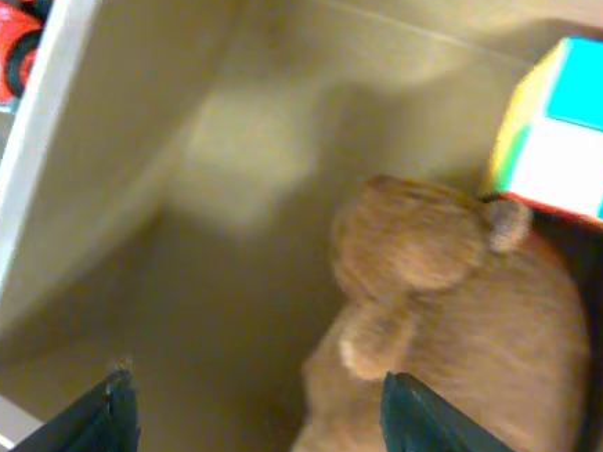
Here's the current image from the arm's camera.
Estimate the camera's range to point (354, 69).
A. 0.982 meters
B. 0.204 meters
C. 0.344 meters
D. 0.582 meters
B
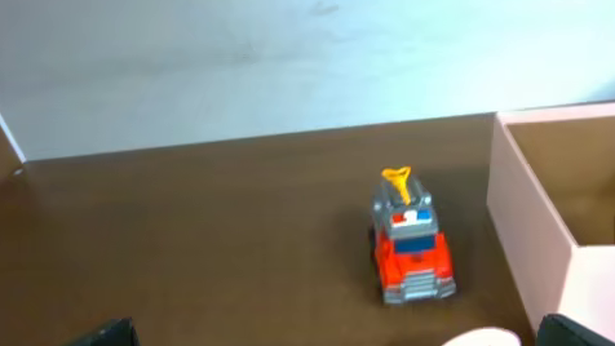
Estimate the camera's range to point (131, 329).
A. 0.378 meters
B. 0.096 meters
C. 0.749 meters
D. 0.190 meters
B
